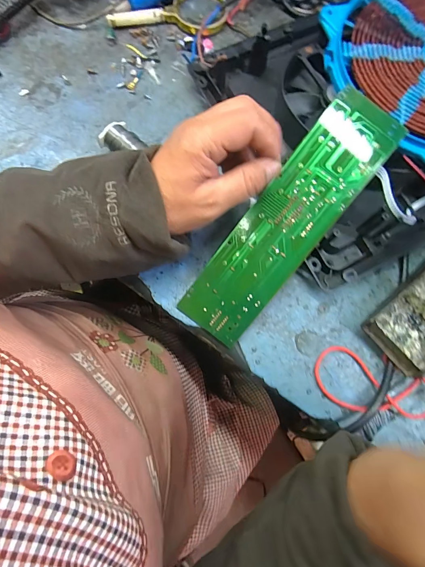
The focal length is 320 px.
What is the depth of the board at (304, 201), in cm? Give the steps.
Endpoints: (377, 106), (204, 330)
True span ≈ 26.7 cm
Span in the image = √((377 − 204)² + (330 − 106)²) = 283 px
Depth = focal length × true span / span in the image = 320 × 26.7 / 283 = 30.2 cm
